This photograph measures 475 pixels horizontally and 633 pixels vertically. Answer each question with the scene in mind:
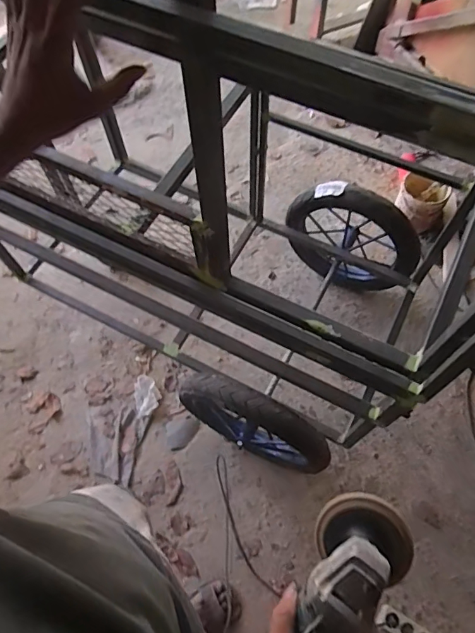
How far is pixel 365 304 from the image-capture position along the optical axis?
1850 mm

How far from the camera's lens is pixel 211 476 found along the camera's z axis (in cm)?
153.1

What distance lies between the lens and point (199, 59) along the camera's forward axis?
1.317ft

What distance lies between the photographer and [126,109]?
2.369 m

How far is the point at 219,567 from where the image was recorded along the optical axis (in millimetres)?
1381

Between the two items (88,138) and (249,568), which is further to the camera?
(88,138)

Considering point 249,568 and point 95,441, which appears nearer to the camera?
point 249,568

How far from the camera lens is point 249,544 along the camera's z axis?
1.417m

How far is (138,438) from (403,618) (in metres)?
0.964

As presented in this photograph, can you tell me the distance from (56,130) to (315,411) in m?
1.382

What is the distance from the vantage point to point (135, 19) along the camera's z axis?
1.265 ft

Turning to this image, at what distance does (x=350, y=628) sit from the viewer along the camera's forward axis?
435 mm

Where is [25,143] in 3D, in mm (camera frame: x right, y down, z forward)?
(-188, -154, 407)

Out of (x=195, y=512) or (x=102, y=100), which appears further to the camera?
(x=195, y=512)

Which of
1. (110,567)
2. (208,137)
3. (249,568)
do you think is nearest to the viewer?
(110,567)

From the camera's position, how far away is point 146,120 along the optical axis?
238.9 cm

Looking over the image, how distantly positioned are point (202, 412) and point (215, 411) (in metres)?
0.042

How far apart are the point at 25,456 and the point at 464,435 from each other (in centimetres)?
150.7

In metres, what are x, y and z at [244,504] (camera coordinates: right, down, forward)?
(0.021, 0.606, 1.477)

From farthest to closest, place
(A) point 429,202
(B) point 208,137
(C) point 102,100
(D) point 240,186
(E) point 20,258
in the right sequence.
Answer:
(D) point 240,186 > (A) point 429,202 > (E) point 20,258 > (B) point 208,137 > (C) point 102,100

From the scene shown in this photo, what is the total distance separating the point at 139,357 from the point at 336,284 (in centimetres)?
82.4

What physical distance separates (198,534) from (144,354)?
2.138 feet

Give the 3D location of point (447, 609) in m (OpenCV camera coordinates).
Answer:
(0.621, 0.866, 1.355)
